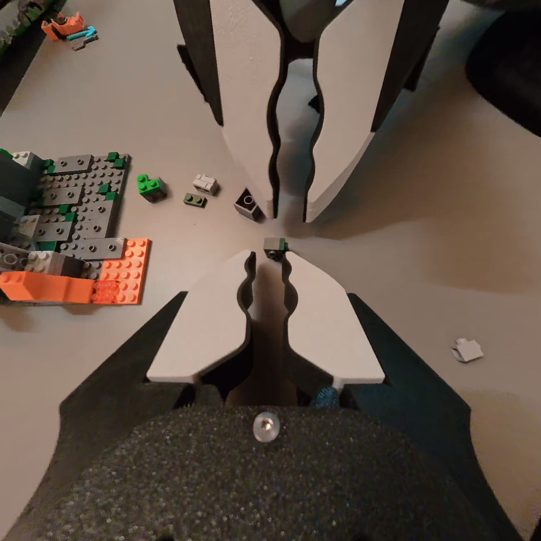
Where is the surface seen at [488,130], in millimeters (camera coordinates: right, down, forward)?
(152, -98, 158)

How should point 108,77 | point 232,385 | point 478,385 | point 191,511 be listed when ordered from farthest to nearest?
point 108,77
point 478,385
point 232,385
point 191,511

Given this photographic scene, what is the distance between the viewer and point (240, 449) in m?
0.046

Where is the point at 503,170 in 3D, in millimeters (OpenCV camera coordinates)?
(152, -65, 149)

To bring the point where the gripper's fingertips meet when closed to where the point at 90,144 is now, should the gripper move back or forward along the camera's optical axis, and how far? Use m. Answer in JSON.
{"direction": "forward", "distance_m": 0.065}

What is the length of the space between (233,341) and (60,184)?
230 millimetres

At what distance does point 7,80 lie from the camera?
0.255 m

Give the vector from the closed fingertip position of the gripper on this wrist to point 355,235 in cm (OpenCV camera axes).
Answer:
(5.7, -1.4, 0.7)

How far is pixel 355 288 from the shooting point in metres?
0.141

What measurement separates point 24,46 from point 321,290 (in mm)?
452

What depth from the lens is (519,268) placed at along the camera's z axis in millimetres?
131

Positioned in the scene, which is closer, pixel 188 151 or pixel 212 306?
pixel 212 306

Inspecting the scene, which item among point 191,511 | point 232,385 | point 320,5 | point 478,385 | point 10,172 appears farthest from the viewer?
point 10,172

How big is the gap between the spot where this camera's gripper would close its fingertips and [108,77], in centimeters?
26.6

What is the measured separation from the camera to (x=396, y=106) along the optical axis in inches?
6.87

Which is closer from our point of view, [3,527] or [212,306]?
[212,306]

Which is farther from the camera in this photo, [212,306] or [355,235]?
[355,235]

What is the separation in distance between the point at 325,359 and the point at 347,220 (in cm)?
11.1

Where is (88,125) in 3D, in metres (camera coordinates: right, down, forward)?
(-0.174, -0.138, 0.216)

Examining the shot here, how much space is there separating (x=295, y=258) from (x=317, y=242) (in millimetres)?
42

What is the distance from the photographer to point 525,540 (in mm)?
99

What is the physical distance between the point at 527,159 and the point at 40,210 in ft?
1.182

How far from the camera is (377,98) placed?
3.58 inches

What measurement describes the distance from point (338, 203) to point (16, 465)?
262mm

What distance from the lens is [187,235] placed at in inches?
6.62

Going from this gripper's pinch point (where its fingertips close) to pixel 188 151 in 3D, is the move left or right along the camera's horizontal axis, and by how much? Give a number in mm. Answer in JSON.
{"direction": "left", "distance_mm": 67}

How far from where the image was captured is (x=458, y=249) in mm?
139
